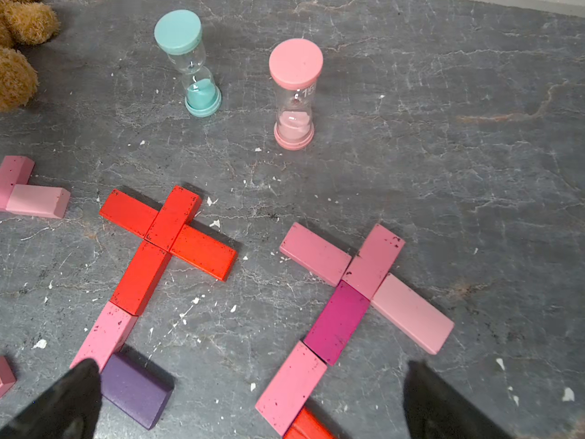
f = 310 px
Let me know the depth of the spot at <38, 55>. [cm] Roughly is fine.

38 centimetres

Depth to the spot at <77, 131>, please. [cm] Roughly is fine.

34 centimetres

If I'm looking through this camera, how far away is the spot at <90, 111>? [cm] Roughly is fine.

35 centimetres

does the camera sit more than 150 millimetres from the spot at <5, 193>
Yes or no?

yes

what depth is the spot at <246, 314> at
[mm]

282 millimetres

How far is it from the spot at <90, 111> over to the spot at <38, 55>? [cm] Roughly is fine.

14 centimetres

